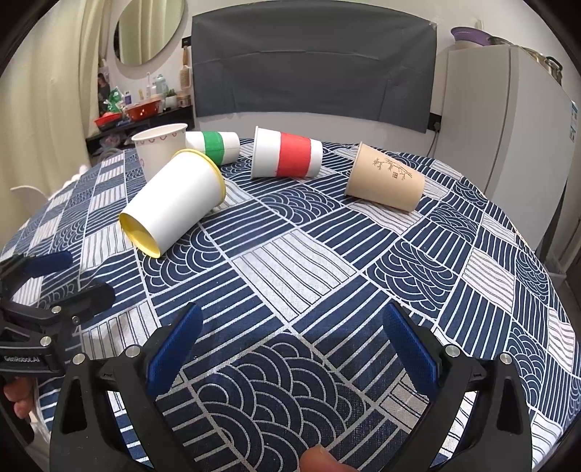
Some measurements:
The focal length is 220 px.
The distance from the surface at (303, 247) to the surface at (177, 169) is 134 mm.
Going straight from the surface at (202, 276) to the surface at (151, 84) covers 1310 mm.
The additional distance from the camera to the surface at (209, 115), beyond the surface at (303, 247), is 769 mm.
The surface at (202, 276) is at a depth of 163 mm.
